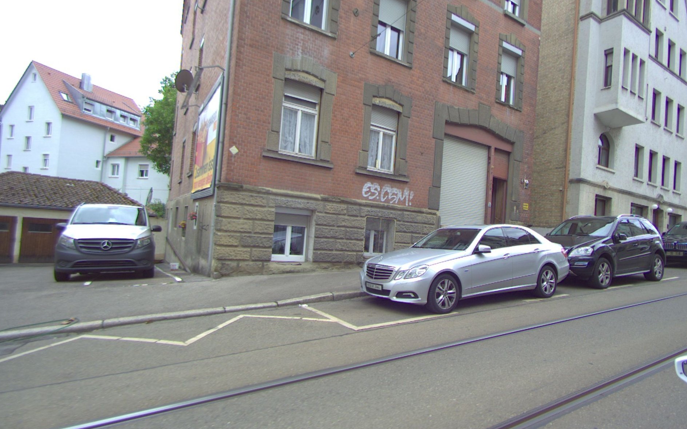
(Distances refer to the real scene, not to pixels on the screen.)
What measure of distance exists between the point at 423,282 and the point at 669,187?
2350 centimetres

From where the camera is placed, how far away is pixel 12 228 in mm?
15742

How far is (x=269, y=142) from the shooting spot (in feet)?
28.2

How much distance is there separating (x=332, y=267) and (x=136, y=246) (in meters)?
4.61

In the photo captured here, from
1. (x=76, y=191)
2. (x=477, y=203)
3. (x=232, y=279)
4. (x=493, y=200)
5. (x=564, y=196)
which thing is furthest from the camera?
(x=76, y=191)

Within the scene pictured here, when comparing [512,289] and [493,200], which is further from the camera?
[493,200]

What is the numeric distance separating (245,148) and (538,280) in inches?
270

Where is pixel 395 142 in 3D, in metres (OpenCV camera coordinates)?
(1.55, -2.05, 10.64)

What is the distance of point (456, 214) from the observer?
39.9 ft

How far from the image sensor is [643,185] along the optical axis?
19.1 metres

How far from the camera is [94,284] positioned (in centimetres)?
705

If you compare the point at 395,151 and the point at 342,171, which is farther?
the point at 395,151

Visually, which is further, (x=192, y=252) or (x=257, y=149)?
(x=192, y=252)

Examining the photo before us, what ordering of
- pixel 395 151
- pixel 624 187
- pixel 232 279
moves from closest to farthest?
1. pixel 232 279
2. pixel 395 151
3. pixel 624 187

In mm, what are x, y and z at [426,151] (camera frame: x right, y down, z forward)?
(2584, -1883, 11159)

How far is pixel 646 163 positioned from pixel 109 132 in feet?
145

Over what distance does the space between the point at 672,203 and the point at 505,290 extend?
21128mm

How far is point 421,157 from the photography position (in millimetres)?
11043

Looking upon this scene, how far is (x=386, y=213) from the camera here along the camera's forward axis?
10.3 meters

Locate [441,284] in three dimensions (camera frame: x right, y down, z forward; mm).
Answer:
(1592, 1086, 5795)

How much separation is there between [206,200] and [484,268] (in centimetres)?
682

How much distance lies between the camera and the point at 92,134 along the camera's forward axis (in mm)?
34808

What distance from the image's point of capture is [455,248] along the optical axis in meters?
6.25
